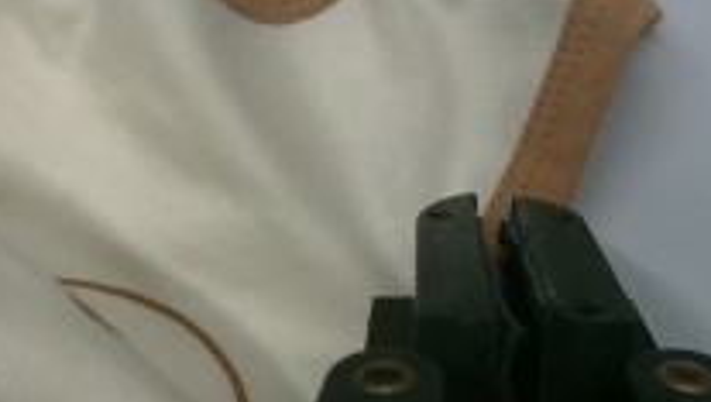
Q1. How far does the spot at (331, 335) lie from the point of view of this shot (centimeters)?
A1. 11.0 cm

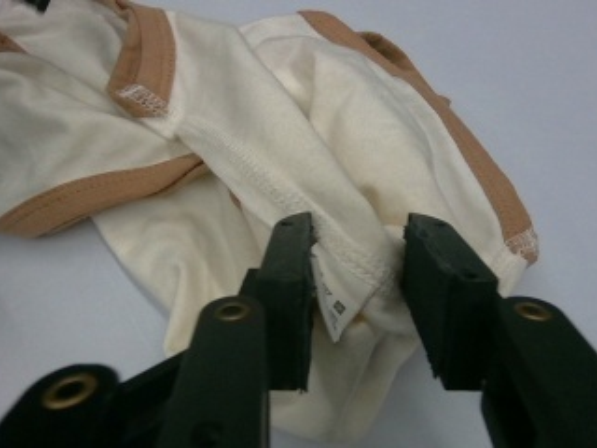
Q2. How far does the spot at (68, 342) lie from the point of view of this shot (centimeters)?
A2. 13.8 cm

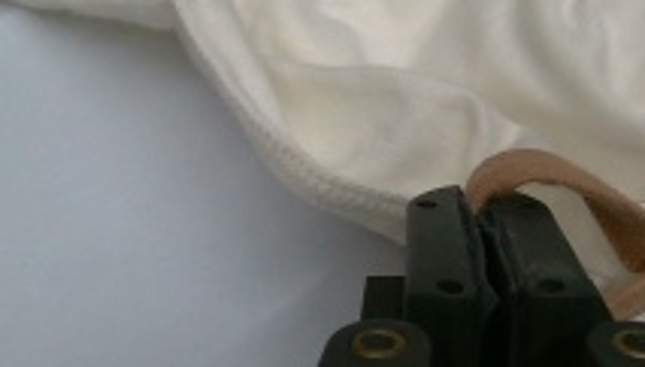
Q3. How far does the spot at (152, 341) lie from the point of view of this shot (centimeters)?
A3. 13.2 cm

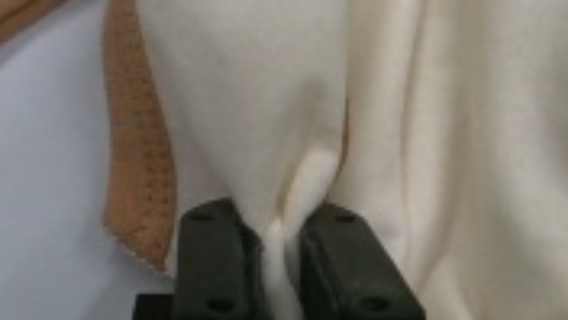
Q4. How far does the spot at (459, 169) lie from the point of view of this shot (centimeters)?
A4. 11.5 cm

